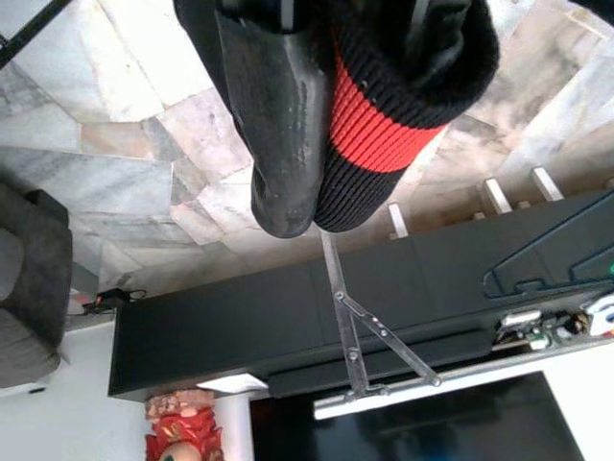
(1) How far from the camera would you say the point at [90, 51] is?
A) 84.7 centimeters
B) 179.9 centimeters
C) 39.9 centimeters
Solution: A)
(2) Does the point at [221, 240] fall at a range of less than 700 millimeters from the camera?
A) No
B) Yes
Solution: A)
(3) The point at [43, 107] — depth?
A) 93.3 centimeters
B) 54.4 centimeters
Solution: A)
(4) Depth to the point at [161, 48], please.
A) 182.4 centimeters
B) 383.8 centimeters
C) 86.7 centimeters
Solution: C)
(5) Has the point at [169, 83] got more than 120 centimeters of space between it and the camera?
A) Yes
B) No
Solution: B)
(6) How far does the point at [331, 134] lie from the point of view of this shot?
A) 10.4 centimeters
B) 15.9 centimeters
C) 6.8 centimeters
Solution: C)
